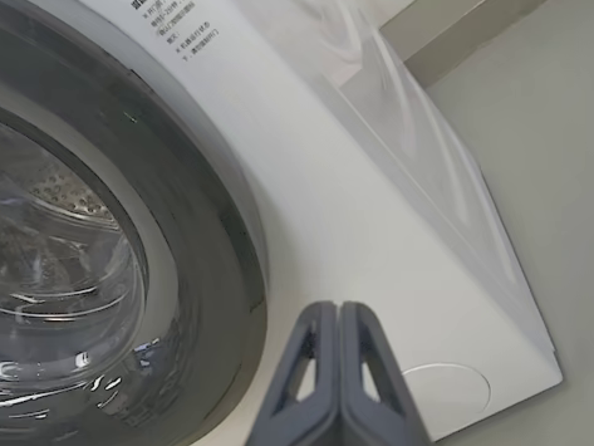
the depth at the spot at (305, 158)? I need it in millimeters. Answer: I'd estimate 408 mm.
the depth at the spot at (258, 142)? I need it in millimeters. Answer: I'd estimate 403 mm.
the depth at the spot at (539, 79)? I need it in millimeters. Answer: I'd estimate 911 mm.
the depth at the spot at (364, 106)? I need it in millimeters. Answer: I'd estimate 464 mm.
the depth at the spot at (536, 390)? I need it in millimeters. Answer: I'd estimate 539 mm.
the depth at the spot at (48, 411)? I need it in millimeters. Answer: I'd estimate 537 mm.
